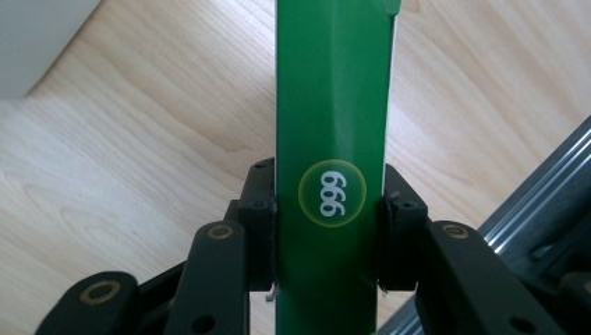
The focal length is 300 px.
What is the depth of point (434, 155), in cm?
24.6
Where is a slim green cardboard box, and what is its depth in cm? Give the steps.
Location: (333, 31)
Opposite edges: (276, 167), (382, 167)
Size in the image = 382 - 276 = 106 px
Real size ≈ 2.8 cm
Depth = focal length * real size / size in the image = 300 * 2.8 / 106 = 7.9 cm
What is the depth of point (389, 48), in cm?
7.6
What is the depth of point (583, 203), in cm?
101.9
